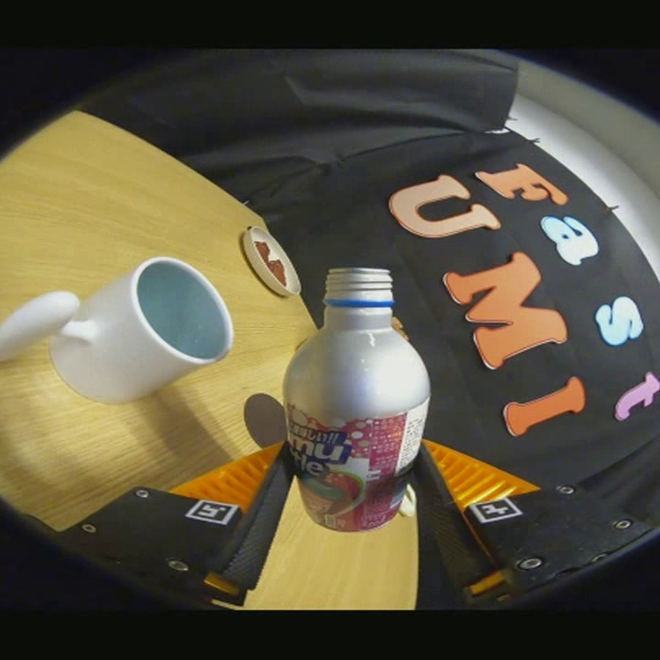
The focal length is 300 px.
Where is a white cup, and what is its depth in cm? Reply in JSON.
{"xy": [139, 331], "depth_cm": 11.2}
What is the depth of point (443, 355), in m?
0.78
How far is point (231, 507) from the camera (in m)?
0.07
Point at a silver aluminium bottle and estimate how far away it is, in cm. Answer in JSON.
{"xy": [356, 386], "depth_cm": 10.6}
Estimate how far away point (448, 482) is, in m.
0.10
